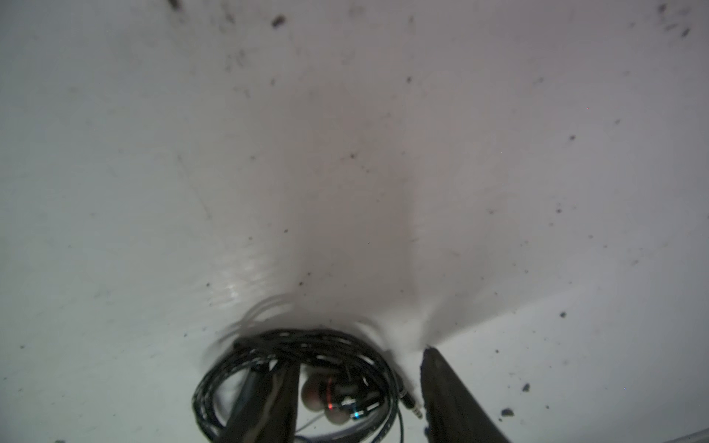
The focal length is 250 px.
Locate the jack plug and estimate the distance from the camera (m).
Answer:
(411, 405), 0.113 m

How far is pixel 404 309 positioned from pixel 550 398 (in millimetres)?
104

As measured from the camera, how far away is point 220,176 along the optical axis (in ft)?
0.21

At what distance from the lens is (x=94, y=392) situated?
0.09 metres

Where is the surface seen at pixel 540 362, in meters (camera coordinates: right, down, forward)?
(0.084, 0.061, 0.113)

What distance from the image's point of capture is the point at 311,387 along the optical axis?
9.4 centimetres

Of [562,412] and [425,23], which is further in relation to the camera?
[562,412]

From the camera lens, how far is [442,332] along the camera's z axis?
3.88 inches

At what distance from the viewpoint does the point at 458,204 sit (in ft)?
0.25

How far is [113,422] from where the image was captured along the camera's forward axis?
99 millimetres

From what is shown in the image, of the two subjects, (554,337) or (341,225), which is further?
(554,337)

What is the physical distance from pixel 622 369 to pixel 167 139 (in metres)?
0.21

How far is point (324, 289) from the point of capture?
0.08 meters

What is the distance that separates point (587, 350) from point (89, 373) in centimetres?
20.1

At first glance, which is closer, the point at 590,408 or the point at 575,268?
the point at 575,268

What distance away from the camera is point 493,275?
0.293ft

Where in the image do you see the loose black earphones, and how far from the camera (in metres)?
(318, 393), 0.093 metres

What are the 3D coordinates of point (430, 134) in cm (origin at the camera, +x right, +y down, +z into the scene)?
(2.0, -2.1, 6.7)

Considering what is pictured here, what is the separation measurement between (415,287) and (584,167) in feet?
0.20
